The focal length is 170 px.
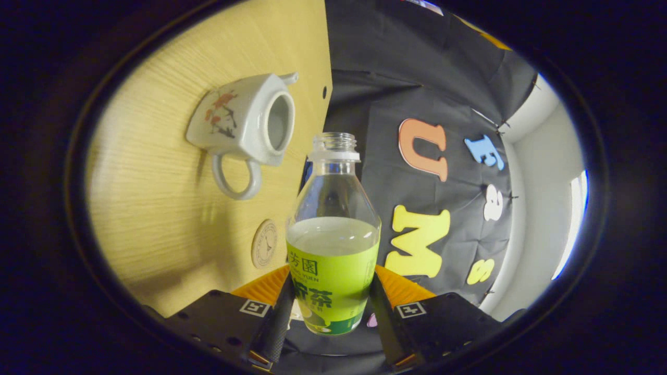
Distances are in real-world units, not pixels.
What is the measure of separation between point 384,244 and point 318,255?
0.599 metres

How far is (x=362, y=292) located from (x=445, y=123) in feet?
3.508

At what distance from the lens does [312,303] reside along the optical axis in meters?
0.097

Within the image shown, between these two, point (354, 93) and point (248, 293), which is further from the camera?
point (354, 93)

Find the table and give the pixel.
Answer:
(151,208)

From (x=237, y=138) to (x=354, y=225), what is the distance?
8.4cm

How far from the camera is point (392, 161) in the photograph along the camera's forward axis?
686 millimetres

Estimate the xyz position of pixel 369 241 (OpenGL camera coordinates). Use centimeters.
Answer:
(2.1, -3.5, -9.7)

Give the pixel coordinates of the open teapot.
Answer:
(245, 122)

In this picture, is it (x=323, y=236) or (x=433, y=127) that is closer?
(x=323, y=236)

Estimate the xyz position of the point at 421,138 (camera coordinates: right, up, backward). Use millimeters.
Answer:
(441, 307, -727)

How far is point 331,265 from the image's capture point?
89mm

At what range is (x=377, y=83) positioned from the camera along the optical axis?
0.749m

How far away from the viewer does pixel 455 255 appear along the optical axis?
0.624 meters

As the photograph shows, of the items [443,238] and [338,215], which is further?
[443,238]

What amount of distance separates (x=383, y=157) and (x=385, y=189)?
6.30 inches

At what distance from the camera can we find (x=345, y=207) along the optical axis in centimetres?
10.0

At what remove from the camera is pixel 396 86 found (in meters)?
0.755

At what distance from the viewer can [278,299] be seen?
7.9cm

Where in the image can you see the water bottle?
(333,245)
